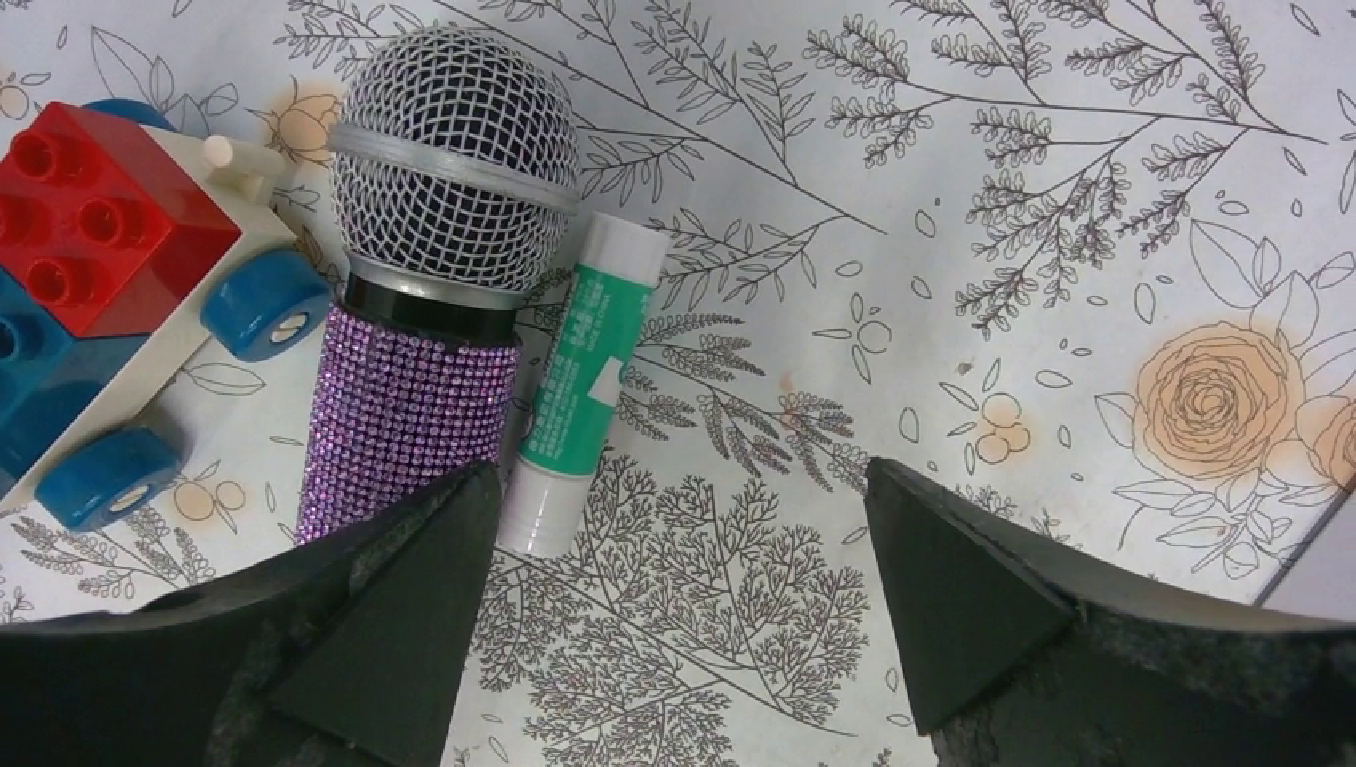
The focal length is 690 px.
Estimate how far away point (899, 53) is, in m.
0.161
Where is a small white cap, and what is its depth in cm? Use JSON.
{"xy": [549, 496], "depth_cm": 16.3}
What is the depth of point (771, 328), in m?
0.172
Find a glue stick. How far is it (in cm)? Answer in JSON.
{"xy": [619, 267], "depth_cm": 15.3}
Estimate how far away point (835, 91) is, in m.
0.163
